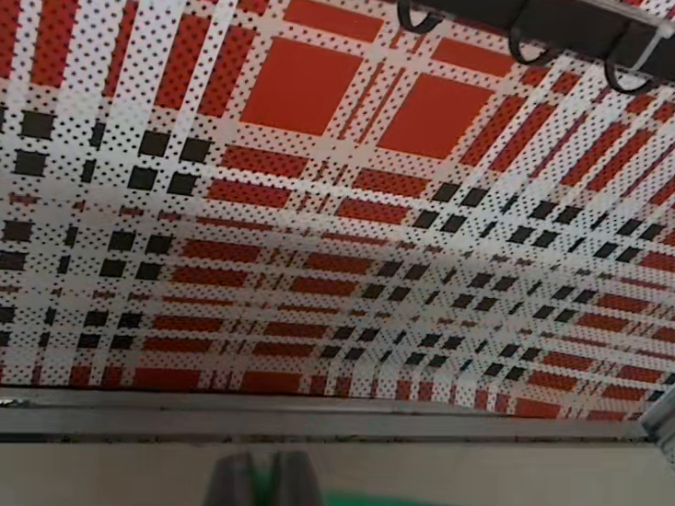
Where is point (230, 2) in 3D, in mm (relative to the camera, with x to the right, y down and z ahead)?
(-66, -145, 360)

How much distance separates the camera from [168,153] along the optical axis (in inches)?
17.23

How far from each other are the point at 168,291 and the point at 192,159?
6.00 inches

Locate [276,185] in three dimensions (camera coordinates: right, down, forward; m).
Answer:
(-0.050, -0.052, 0.492)

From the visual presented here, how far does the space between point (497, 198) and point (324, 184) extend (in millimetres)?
167

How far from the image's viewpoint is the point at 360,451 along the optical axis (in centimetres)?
68.1

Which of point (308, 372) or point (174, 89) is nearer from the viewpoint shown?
point (174, 89)

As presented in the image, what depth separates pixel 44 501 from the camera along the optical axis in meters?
0.509

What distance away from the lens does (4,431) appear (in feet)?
1.752

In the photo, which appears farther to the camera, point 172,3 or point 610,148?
point 610,148

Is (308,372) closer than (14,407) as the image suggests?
No

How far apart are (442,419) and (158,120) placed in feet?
1.678

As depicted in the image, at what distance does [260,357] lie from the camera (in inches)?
26.51

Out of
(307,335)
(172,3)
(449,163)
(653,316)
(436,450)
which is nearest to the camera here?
(172,3)

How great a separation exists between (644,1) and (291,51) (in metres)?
0.251

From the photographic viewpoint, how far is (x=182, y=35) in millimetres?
367

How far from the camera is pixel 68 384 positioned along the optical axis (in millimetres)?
605

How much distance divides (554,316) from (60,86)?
58.7cm

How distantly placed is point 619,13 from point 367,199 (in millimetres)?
226

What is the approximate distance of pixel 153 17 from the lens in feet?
1.155

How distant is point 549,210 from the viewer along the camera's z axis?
0.607 metres

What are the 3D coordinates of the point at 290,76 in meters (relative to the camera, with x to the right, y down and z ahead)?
(-0.033, -0.114, 0.415)

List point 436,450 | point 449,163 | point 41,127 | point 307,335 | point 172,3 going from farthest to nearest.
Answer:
point 436,450
point 307,335
point 449,163
point 41,127
point 172,3
